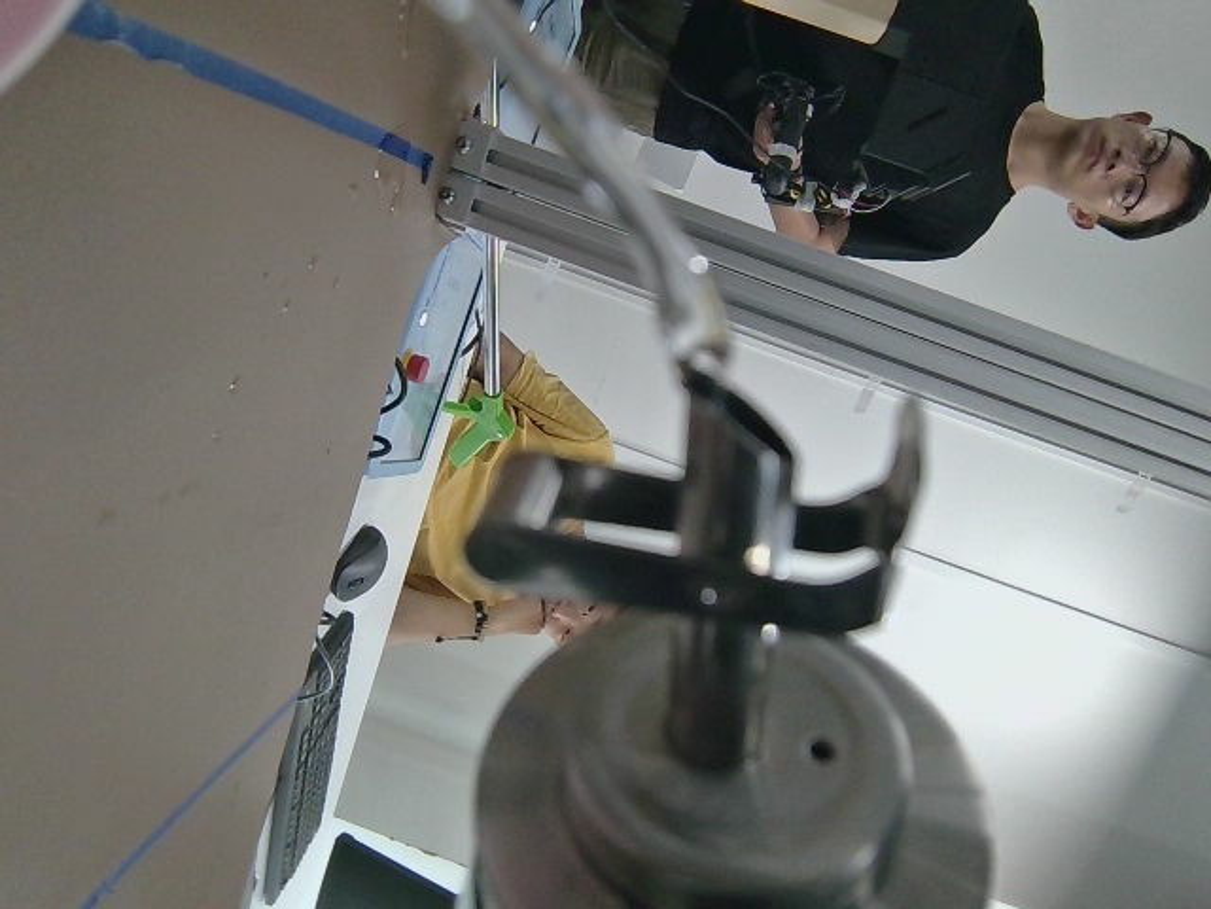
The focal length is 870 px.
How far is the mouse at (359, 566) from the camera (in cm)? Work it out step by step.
Real size ≈ 9.3 cm
Edges: (342, 601), (378, 530)
Size in the image = √((378 − 342)² + (601 − 530)²) = 80 px
Distance from the camera = focal length × real size / size in the image = 870 × 9.3 / 80 = 101.1 cm
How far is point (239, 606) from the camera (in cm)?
49.8
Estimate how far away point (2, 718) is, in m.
0.316
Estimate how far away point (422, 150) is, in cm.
51.7
